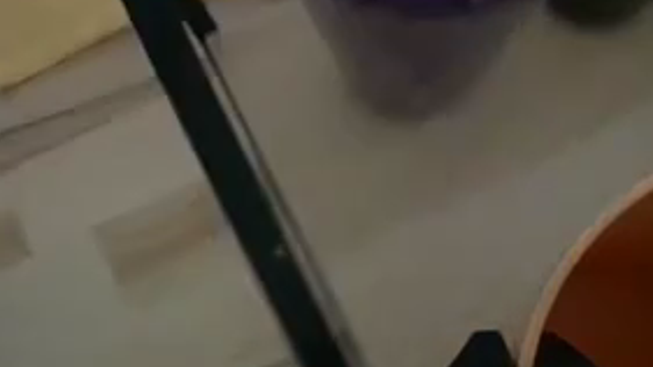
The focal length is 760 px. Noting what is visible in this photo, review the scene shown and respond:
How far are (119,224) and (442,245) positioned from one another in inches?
6.13

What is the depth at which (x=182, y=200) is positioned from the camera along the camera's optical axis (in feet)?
1.226

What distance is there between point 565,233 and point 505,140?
0.049m

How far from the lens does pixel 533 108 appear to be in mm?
326

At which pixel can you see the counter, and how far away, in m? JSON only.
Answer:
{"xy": [8, 258], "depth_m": 0.377}

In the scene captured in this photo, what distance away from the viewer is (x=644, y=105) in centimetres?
32.2

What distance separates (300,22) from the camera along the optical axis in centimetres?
33.9

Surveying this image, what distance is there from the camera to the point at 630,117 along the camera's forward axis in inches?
12.66

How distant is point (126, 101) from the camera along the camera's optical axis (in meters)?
0.382

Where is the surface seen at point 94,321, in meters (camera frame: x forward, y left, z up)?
(0.369, 0.106, -0.065)

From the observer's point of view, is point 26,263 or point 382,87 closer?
point 382,87

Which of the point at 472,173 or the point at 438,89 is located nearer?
the point at 438,89

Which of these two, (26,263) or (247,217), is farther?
(26,263)

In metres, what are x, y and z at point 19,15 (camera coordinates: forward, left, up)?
(0.388, 0.141, 0.078)

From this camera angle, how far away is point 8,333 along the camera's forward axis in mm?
372

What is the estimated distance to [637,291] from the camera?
0.518ft

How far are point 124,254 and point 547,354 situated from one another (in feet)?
1.010

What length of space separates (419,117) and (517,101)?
1.77 inches
